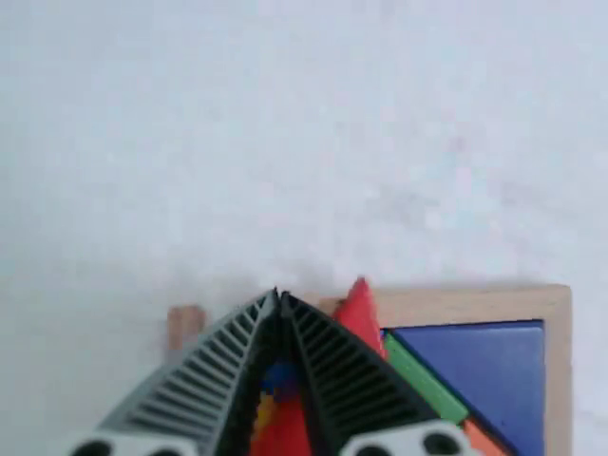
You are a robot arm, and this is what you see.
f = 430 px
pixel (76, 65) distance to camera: 119 millimeters
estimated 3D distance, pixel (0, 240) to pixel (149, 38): 69 millimeters
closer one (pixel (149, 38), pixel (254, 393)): pixel (254, 393)
